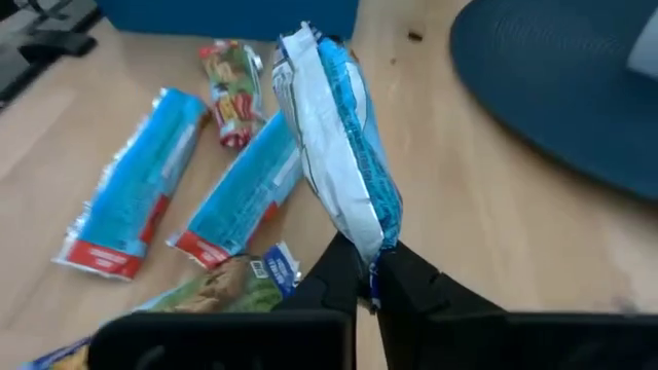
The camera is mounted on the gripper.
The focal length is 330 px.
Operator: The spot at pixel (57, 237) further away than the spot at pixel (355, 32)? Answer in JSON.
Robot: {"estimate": false}
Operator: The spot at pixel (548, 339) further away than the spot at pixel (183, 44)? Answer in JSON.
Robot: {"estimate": false}
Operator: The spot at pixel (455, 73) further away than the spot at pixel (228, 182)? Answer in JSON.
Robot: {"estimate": true}
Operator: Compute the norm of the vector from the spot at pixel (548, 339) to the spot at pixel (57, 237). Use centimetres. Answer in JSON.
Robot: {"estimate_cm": 23.8}
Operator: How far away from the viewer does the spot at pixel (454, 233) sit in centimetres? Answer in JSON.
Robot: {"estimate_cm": 19.3}
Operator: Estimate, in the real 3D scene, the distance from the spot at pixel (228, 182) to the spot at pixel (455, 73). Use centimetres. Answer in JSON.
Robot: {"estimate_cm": 21.5}
